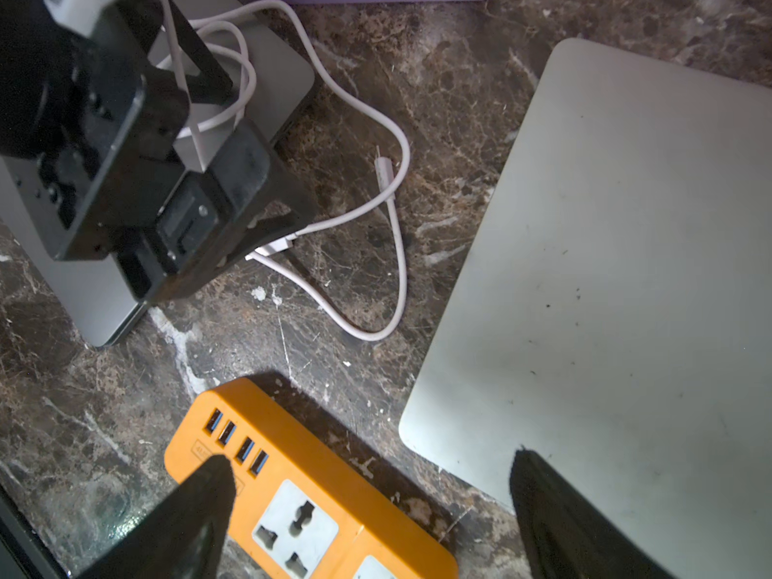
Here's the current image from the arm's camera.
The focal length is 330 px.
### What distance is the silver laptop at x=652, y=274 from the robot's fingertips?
The fingertips are 15.0 centimetres from the silver laptop at x=652, y=274.

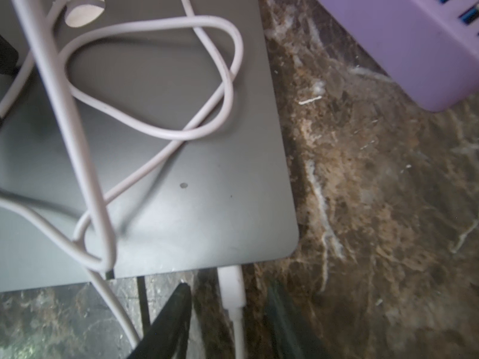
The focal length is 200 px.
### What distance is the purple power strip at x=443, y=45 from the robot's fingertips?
The fingertips are 13.4 centimetres from the purple power strip at x=443, y=45.

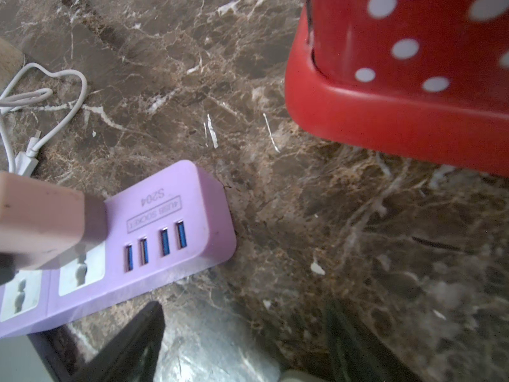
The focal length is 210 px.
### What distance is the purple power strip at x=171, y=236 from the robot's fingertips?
The fingertips are 4.7 centimetres from the purple power strip at x=171, y=236.

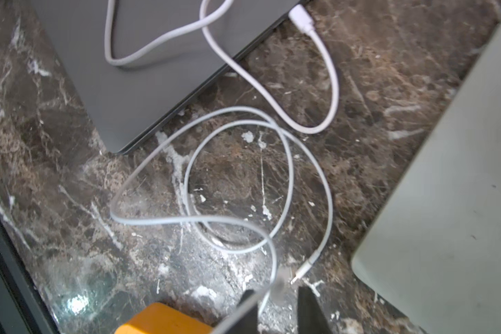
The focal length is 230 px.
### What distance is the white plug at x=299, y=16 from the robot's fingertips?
The fingertips are 17.5 centimetres from the white plug at x=299, y=16.

